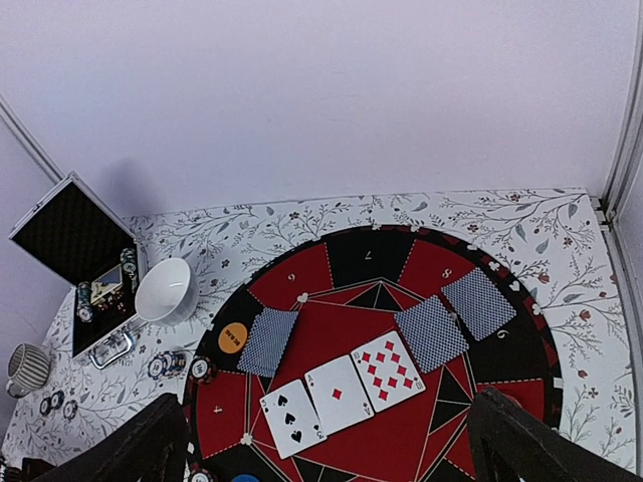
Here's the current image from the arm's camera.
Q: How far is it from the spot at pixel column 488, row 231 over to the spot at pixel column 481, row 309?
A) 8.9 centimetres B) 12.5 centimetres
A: B)
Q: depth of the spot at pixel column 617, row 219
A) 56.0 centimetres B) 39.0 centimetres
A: B)
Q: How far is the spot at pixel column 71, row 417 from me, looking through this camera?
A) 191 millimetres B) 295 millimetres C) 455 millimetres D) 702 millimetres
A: C)
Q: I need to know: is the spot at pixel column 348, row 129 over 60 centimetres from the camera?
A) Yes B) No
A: B)
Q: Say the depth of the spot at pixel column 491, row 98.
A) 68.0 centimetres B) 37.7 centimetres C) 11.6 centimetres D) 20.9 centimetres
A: B)
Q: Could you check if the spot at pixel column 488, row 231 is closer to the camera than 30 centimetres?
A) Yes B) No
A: B)
